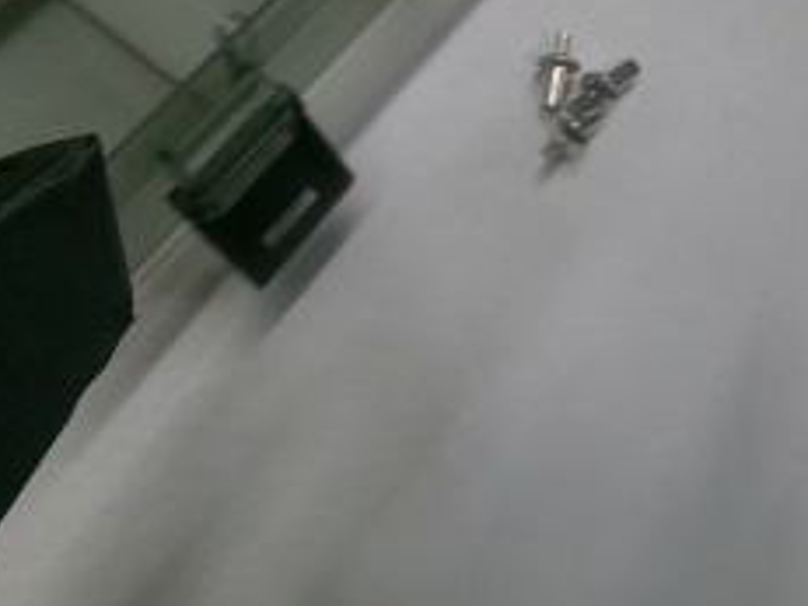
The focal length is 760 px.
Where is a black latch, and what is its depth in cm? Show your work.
Pixel: (267, 180)
Endpoints: (208, 239), (309, 122)
Size in the image = sqrt((309 - 208)^2 + (239 - 122)^2) = 155 px
Real size: about 2.6 cm
Distance from the camera = focal length * real size / size in the image = 760 * 2.6 / 155 = 12.7 cm
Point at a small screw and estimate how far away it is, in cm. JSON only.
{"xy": [557, 64], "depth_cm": 16.1}
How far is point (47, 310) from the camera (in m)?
0.07
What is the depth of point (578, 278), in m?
0.15
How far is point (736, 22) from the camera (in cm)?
17.5
